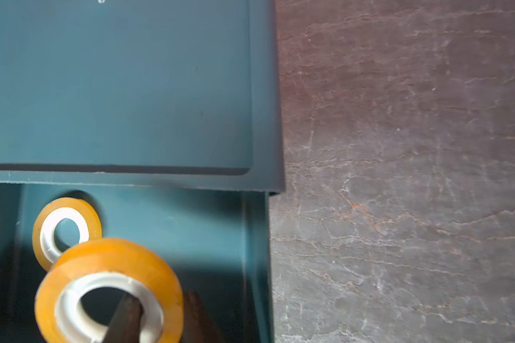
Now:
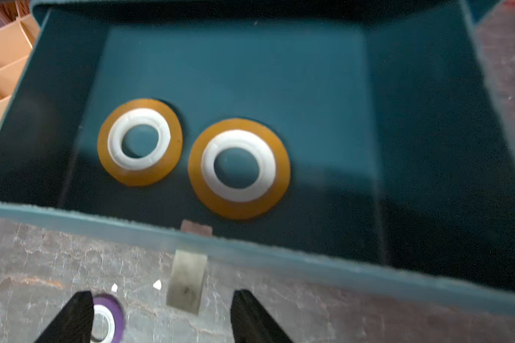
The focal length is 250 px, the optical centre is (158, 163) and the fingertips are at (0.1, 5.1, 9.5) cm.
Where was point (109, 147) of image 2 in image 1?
[42, 243]
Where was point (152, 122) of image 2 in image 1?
[72, 220]
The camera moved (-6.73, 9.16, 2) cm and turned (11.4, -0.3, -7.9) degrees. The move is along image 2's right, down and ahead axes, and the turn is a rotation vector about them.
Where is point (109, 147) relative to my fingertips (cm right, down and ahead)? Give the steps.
Match in image 1: (42, 243)
Lens distortion: small
Corrected for the turn = (42, 243) rotated by (-11.4, 0.3, 7.9) degrees = (20, 283)
Shift in y = 283 − 147 = 136 px
Pixels from centre = 283 − 163 = 120 px
Depth = (focal length × move down − pixels from centre × move ahead) ÷ shift = (250 × 9.16 − 120 × 2) ÷ 136 = (2290 − 240) ÷ 136 = 2050 ÷ 136 = 15.1 cm
Right of the camera = (x − centre x) × depth ÷ focal length = (109 − 158) × 15.1 ÷ 250 = -3.0 cm
Down from the camera = (y − centre y) × depth ÷ focal length = (147 − 163) × 15.1 ÷ 250 = -1.0 cm
Offset = (right, down, depth) − fingertips = (-3.0, -1.0, 15.1) − (0.1, 5.1, 9.5) = (-3.1, -6.1, 5.6) cm
Between the fingers? no
